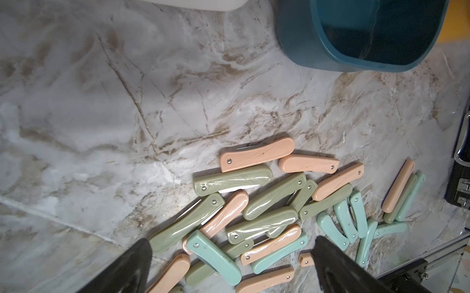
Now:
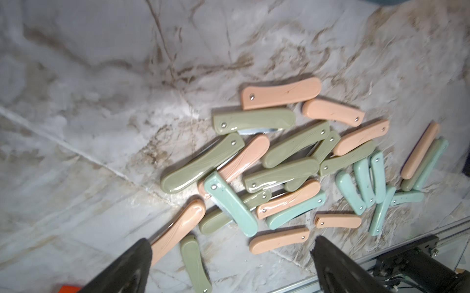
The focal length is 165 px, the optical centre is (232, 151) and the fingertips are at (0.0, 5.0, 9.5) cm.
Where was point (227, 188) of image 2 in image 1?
[209, 244]
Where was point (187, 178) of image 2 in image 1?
[171, 238]
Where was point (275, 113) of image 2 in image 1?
[252, 172]
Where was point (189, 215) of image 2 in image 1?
[175, 269]
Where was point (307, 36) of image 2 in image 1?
[278, 103]
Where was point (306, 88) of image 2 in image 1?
[279, 149]
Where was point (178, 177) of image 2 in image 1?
[162, 238]
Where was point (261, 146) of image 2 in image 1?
[240, 202]
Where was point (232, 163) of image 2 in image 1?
[214, 220]
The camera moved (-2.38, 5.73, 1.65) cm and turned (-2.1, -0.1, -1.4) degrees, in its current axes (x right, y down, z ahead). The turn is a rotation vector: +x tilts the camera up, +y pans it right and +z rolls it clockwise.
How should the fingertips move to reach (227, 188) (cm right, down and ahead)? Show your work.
In image 1: (209, 244)
Lens distortion: small, but non-square pixels can throw off triangulation
Depth: about 18.0 cm
Right of the camera: about -0.5 cm
Down from the camera: about 3.7 cm
Offset = (right, down, depth) - fingertips = (-0.5, 3.7, 18.0) - (0.0, 5.0, 9.5) = (-0.5, -1.3, 8.5) cm
Between the fingers? no
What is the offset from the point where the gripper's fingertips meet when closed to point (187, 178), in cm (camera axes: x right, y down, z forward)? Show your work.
In image 1: (171, 238)
Lens distortion: small, but non-square pixels can throw off triangulation
Depth: about 17.3 cm
Right of the camera: about -4.7 cm
Down from the camera: about 2.6 cm
Offset = (right, down, depth) - fingertips = (-4.7, 2.6, 17.3) - (0.0, 5.0, 9.5) = (-4.7, -2.4, 7.8) cm
Between the fingers? no
